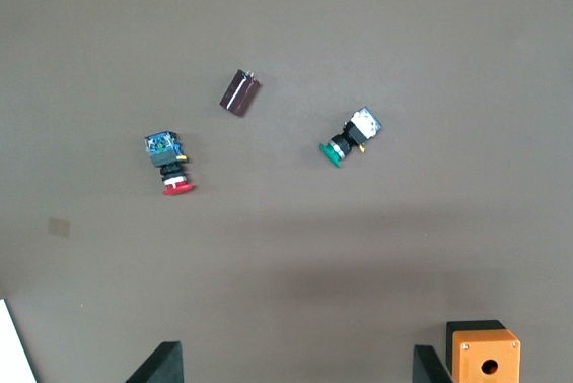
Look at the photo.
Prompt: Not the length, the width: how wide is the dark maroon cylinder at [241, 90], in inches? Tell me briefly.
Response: The span of the dark maroon cylinder at [241, 90] from edge to edge is 1.3 inches.

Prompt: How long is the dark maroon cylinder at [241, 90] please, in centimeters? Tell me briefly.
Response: At full length, the dark maroon cylinder at [241, 90] measures close to 5.3 centimeters.

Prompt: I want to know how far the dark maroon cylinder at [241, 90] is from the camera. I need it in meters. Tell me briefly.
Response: The distance between the lens and the dark maroon cylinder at [241, 90] is 0.490 meters.

